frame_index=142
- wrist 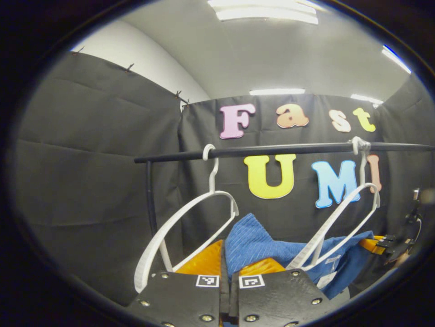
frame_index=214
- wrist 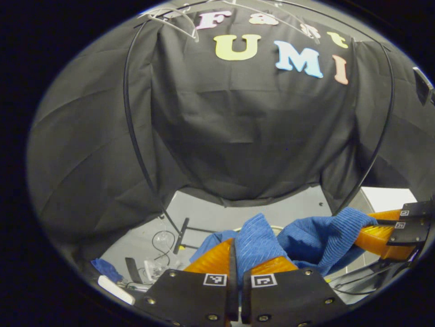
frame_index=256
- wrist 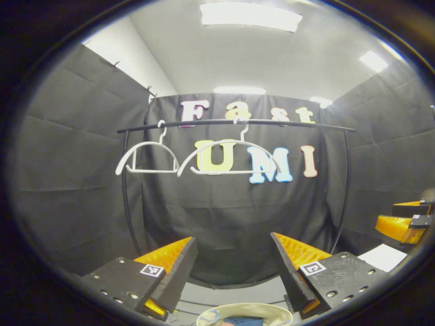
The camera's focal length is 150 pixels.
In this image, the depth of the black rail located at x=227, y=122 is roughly 46.5 centimetres.
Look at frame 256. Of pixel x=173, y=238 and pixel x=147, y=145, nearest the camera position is pixel x=173, y=238.
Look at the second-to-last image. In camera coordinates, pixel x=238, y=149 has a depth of 93.5 centimetres.
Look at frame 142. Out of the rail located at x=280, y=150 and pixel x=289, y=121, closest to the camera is the rail located at x=280, y=150.
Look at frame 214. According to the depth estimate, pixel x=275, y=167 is 97.8 centimetres from the camera.
